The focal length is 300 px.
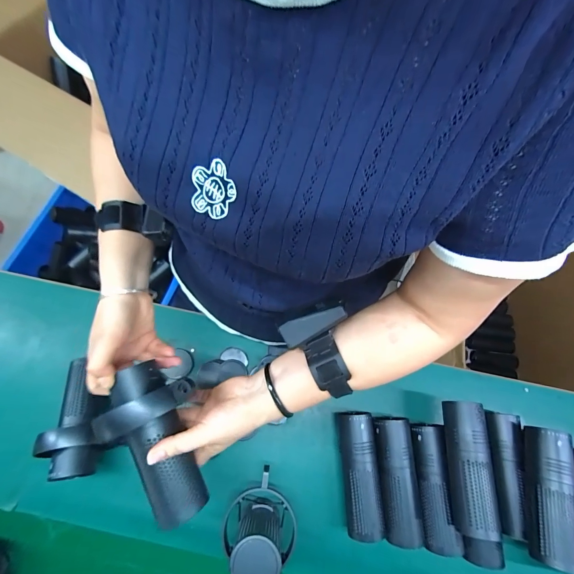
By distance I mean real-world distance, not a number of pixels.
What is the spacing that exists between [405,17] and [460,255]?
144 millimetres

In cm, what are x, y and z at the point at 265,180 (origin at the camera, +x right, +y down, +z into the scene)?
(-1.3, -6.5, 18.4)

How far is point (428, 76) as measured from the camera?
137mm

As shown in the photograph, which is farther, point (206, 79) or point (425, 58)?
point (206, 79)

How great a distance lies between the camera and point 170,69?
0.18 metres

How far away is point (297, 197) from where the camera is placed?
6.97 inches

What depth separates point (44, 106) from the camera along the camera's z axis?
2.805 ft

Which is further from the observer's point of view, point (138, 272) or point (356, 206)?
point (138, 272)

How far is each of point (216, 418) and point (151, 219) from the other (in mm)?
233

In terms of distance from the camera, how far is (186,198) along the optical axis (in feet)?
0.69

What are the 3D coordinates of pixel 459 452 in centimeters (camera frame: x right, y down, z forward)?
(24.3, 23.5, 42.8)

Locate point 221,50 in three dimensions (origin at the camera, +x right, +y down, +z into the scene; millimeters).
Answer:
(-36, -129, 166)

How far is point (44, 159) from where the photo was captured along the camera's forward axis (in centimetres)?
84.3

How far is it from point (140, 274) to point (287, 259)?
0.779 feet

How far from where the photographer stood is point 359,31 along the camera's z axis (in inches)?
5.35

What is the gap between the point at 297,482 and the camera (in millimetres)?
482

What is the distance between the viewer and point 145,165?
20.8 cm

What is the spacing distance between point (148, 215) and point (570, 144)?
14.33 inches

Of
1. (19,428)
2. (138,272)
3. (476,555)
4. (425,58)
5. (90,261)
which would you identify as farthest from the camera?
(90,261)

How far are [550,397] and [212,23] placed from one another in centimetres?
72.0

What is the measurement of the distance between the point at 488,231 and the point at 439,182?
5.5 centimetres

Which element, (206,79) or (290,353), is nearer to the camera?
(206,79)

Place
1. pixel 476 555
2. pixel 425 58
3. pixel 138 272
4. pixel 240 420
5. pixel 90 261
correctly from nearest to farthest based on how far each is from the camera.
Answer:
pixel 425 58
pixel 240 420
pixel 138 272
pixel 476 555
pixel 90 261
